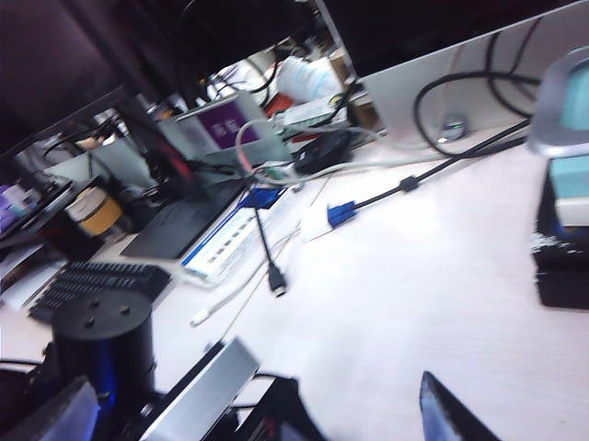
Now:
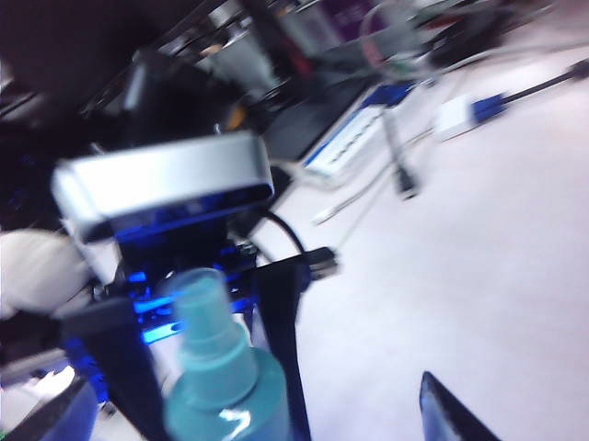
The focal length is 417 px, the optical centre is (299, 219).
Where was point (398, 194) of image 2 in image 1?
[271, 291]
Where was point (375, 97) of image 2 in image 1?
[250, 199]
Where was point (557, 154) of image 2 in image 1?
[396, 255]
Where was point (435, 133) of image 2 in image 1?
[302, 234]
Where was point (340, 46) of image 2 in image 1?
[219, 151]
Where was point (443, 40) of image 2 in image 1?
[306, 153]
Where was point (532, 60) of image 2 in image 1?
[376, 173]
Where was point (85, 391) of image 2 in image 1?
on the gripper
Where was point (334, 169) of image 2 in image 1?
[212, 268]
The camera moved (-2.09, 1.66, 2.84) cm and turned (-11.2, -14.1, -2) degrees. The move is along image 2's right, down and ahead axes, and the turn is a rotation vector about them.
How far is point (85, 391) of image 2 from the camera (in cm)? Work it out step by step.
Same point in image 1: it moves with the camera, so can't triangulate
Estimated depth ≈ 9.6 cm
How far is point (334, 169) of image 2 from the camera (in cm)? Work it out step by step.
Same point in image 1: (212, 268)
Lens distortion: small
Corrected for the turn = (212, 268) rotated by (11.2, 14.1, 2) degrees = (316, 184)
Shift in x = 316 − 334 = -18 px
Pixels from centre = 316 − 299 = 17 px
Depth = (focal length × move right − pixels from centre × move ahead) ÷ shift = (417 × (-2.09) − 17 × 2.84) ÷ (-18) = (-871.53 − 48.28) ÷ (-18) = -919.81 ÷ (-18) = 51.1 cm
